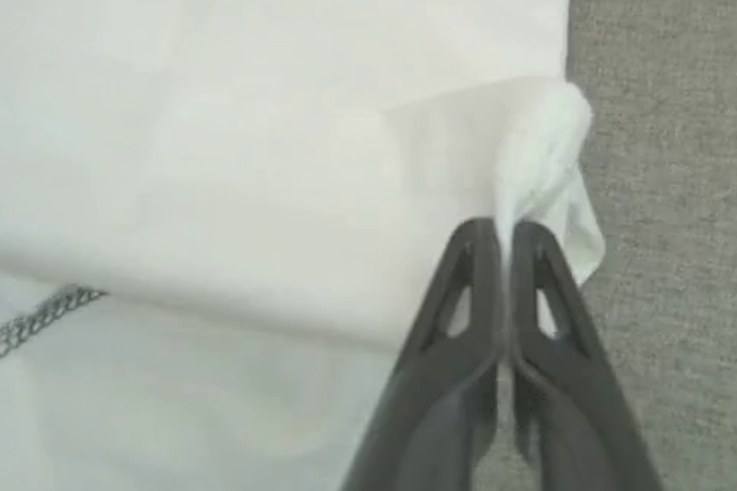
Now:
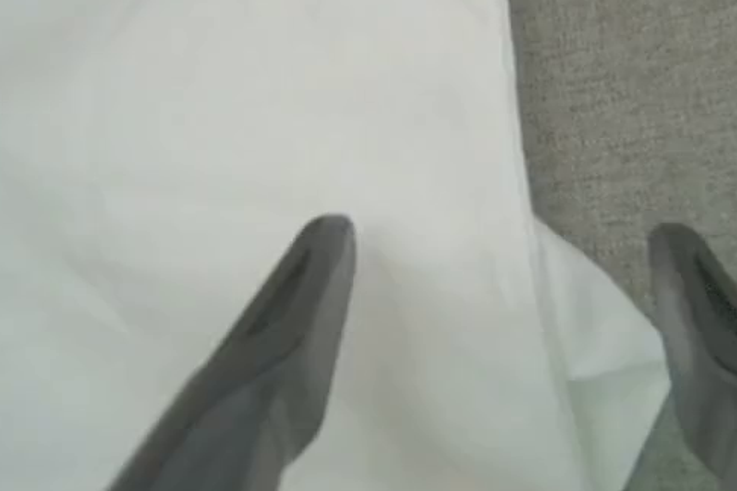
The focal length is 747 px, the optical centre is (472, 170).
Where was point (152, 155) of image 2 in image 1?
out of view
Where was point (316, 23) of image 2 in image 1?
out of view
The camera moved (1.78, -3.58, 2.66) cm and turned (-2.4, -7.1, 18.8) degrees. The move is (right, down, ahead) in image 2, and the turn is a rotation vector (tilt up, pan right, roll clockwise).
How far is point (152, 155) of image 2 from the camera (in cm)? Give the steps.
In image 1: out of view, so can't triangulate
Estimated depth ≈ 14.1 cm
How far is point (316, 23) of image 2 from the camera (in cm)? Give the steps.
In image 1: out of view, so can't triangulate
Estimated depth ≈ 13.6 cm
